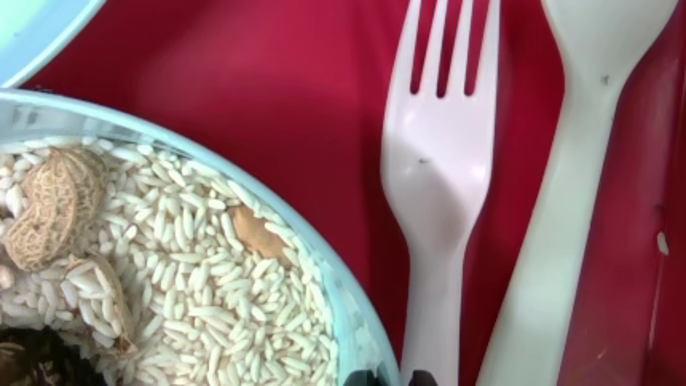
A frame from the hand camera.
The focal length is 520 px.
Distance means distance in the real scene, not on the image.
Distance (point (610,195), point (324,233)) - 70 millimeters
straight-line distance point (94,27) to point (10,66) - 17 millimeters
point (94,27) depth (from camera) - 111 millimeters
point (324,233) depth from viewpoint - 120 millimeters
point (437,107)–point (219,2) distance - 50 millimeters
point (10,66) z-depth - 104 millimeters
